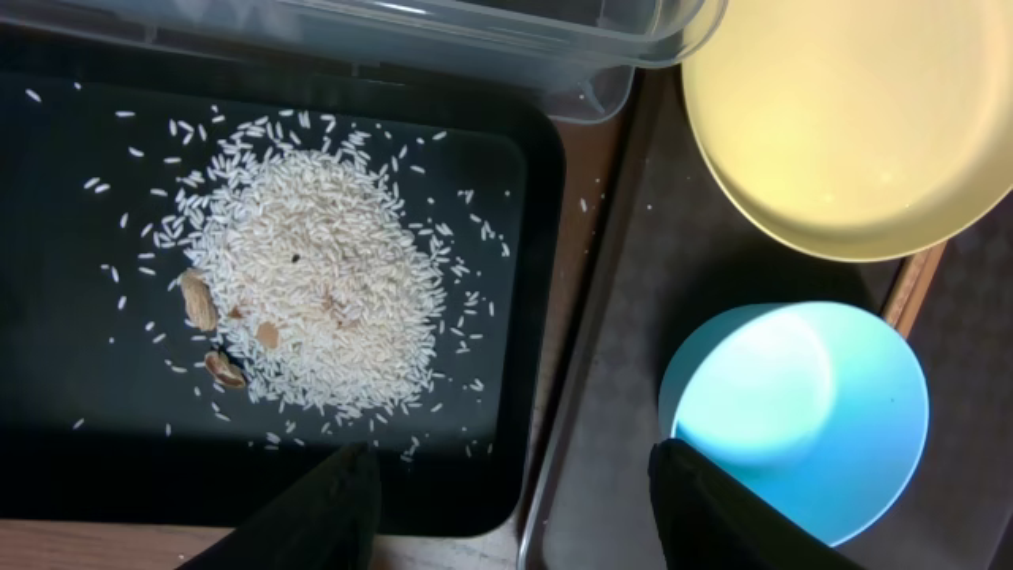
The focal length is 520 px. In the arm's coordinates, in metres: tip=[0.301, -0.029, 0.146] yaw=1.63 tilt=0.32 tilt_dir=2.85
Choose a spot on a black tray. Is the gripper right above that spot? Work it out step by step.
Black tray: pixel (117, 474)
Where the gripper would land: (472, 305)
Offset right in the picture ≈ -0.167 m
Offset up in the picture ≈ -0.077 m
Picture right, in the arm's axes = (cos(yaw), sin(yaw)) = (cos(1.63), sin(1.63)) = (-0.059, 0.998)
Picture up, in the arm's axes = (-sin(yaw), cos(yaw)) = (-0.998, -0.059)
Move = offset right × picture right + offset up × picture up = -0.167 × (-0.059, 0.998) + (-0.077) × (-0.998, -0.059) = (0.087, -0.162) m
Goal = tip + move = (0.301, -0.029) + (0.087, -0.162) = (0.388, -0.191) m
Distance to move = √(0.087² + (-0.162)²) = 0.184 m
Lined up (within 0.02 m)? 0.184 ≥ 0.02, so no
